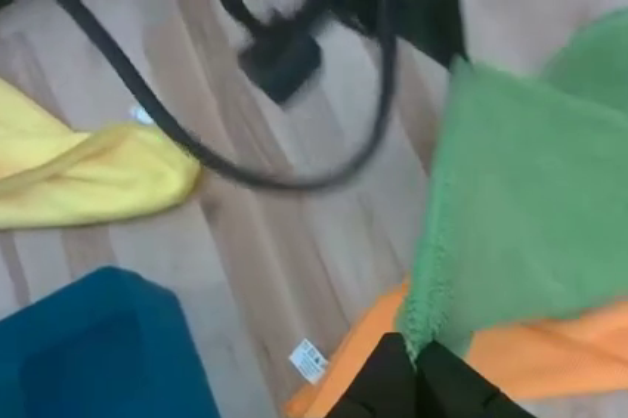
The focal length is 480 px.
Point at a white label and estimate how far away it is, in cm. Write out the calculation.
Location: (306, 359)
Opposite edges: (295, 348), (321, 374)
Size in pixels = √((321 − 295)² + (374 − 348)²) = 37 px
Physical size ≈ 2.8 cm
Depth = focal length × physical size / size in pixels = 480 × 2.8 / 37 = 36.3 cm
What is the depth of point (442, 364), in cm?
8.7
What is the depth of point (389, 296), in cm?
33.6
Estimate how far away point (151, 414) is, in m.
0.375
